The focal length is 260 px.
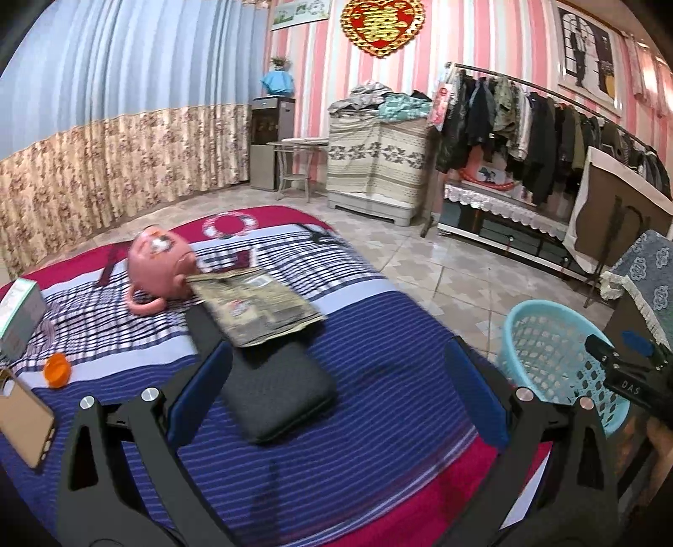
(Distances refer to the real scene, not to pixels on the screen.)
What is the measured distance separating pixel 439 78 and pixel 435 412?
2.031 m

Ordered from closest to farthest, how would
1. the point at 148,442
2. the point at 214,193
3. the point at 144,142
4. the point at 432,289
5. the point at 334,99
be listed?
the point at 148,442
the point at 432,289
the point at 144,142
the point at 334,99
the point at 214,193

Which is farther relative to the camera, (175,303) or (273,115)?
(273,115)

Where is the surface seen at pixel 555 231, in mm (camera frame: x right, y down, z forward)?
(1603, -265, 1389)

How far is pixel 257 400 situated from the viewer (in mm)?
160

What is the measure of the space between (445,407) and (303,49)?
10.172ft

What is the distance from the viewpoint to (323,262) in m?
0.329

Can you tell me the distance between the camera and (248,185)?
278.3 centimetres

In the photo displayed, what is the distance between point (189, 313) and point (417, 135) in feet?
6.005

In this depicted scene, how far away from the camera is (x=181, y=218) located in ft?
6.093

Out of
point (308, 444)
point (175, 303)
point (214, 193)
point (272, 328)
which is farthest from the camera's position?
point (214, 193)

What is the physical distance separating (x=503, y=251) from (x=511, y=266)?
189 millimetres

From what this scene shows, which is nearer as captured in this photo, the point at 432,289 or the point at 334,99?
the point at 432,289

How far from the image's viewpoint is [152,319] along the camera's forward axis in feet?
0.714

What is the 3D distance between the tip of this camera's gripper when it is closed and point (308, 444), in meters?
0.090

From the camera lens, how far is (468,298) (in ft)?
3.880

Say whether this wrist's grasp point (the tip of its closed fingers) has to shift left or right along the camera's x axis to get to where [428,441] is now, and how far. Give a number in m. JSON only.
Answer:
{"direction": "right", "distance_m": 0.066}

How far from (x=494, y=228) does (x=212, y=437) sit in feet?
6.613

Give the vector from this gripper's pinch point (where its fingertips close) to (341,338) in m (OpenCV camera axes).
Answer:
(0.005, 0.029, 0.100)

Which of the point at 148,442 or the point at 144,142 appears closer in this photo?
the point at 148,442

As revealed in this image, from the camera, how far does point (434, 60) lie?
1.584 metres

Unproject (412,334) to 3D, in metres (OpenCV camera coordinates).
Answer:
(0.076, 0.066, 0.244)

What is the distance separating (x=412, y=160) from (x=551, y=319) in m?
1.638

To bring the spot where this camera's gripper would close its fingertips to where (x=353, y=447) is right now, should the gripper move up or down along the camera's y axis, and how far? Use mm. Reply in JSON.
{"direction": "down", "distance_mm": 88}

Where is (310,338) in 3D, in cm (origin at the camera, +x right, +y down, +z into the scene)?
(-2.3, 6.3, 22.8)

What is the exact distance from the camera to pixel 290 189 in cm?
263.6

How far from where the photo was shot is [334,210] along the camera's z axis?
2.147m
